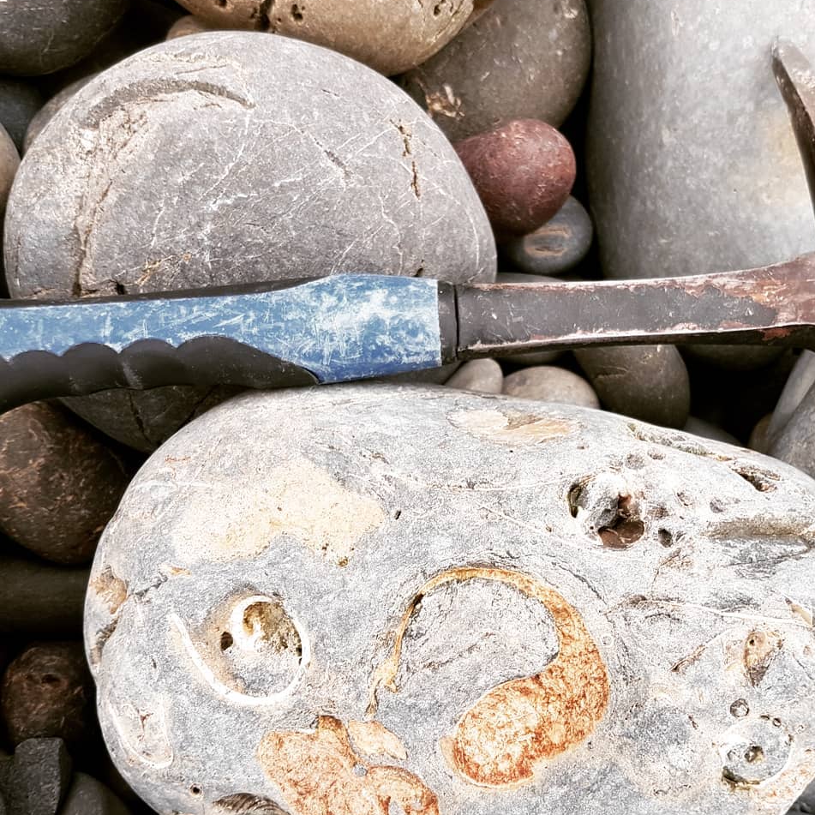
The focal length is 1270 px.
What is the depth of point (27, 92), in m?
0.512
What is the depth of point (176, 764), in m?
0.381
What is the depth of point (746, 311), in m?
0.423
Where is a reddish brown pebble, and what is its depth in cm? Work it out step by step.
Location: (520, 173)
Opposite edges: (498, 128), (543, 223)
Apparent span = √((543 − 498)² + (223 − 128)²) = 105 px
Actual span ≈ 4.1 cm
Depth = focal length × actual span ÷ apparent span = 1270 × 4.1 ÷ 105 = 49.6 cm
